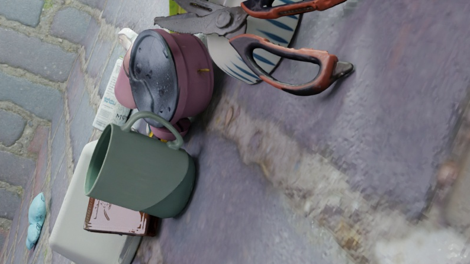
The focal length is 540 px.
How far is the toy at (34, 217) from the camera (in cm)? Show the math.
Edges: (39, 193), (34, 246)
Real span ≈ 15.8 cm
Span in the image = √((39 - 34)² + (246 - 193)²) = 53 px
Depth = focal length × real span / span in the image = 540 × 15.8 / 53 = 161.0 cm
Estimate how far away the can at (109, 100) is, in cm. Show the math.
Edges: (122, 58), (95, 128)
Real span ≈ 14.2 cm
Span in the image = √((122 - 95)² + (128 - 58)²) = 75 px
Depth = focal length × real span / span in the image = 540 × 14.2 / 75 = 102.2 cm
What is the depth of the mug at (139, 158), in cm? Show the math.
Edges: (93, 151), (195, 183)
Real span ≈ 11.9 cm
Span in the image = √((195 - 93)² + (183 - 151)²) = 107 px
Depth = focal length × real span / span in the image = 540 × 11.9 / 107 = 60.1 cm
